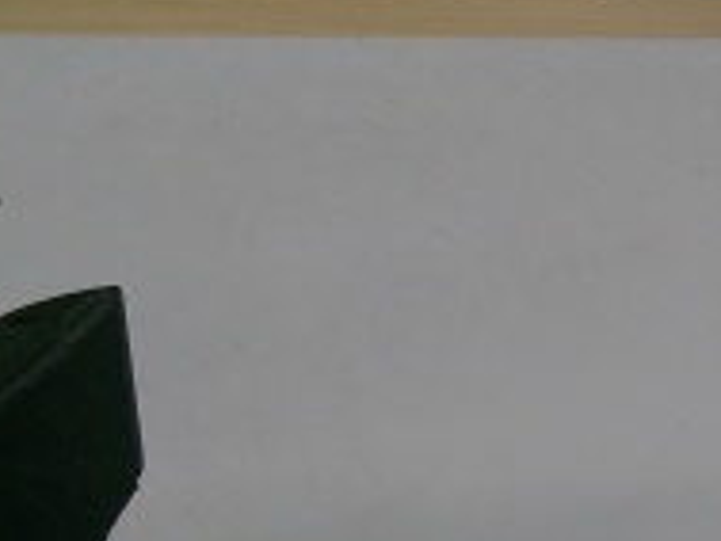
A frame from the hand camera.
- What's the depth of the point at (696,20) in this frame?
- 48.8 centimetres
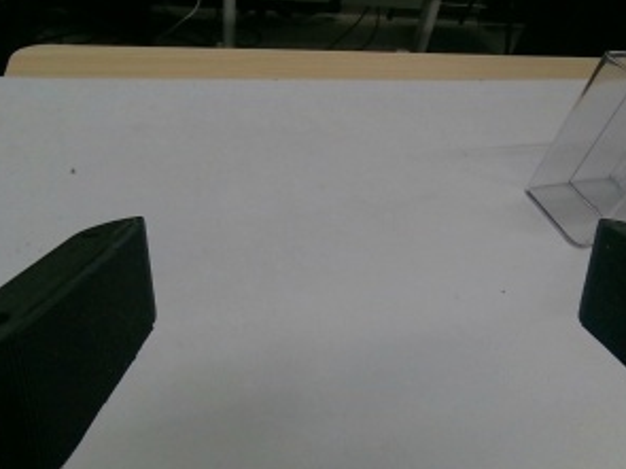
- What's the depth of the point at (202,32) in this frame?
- 187.9 centimetres
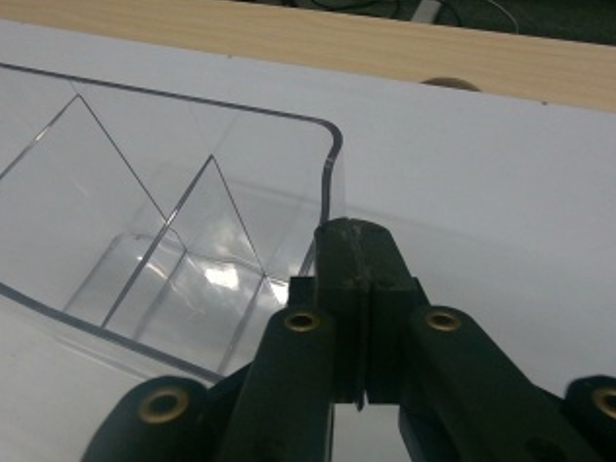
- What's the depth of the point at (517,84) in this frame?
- 27.8 centimetres
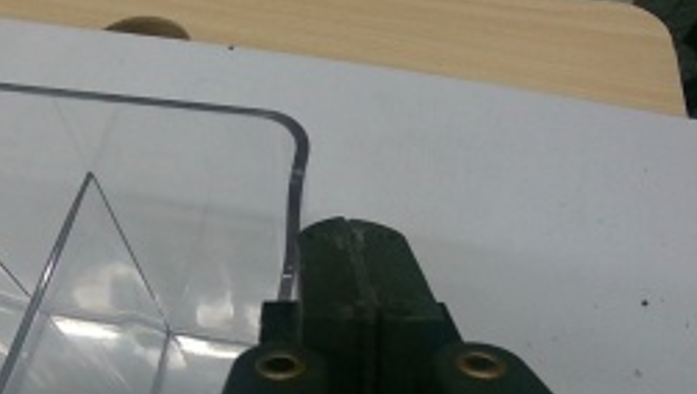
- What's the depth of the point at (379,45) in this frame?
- 29.6 centimetres
